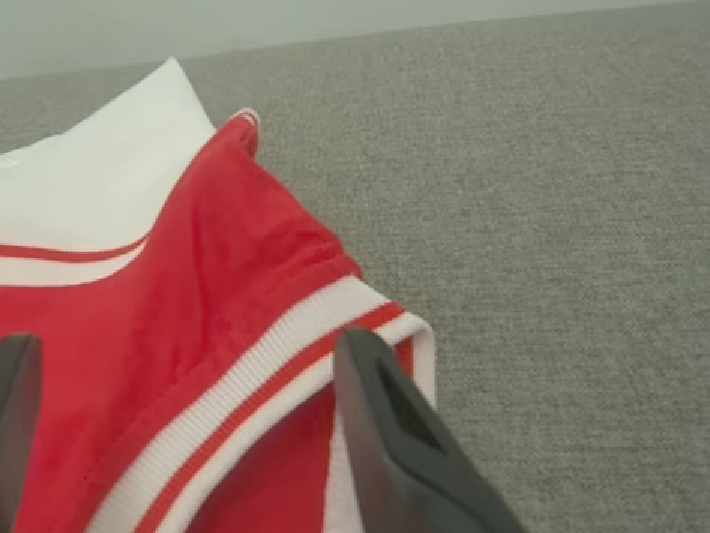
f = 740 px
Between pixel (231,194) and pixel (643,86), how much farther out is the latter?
roughly 101 millimeters
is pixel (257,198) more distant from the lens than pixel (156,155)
no
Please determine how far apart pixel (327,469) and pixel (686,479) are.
roughly 62 millimeters
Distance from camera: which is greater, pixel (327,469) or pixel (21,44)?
pixel (21,44)
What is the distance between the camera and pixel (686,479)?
roughly 141 millimeters
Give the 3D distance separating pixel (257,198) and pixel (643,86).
roughly 152 millimeters
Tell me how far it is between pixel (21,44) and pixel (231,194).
roughly 406 millimeters
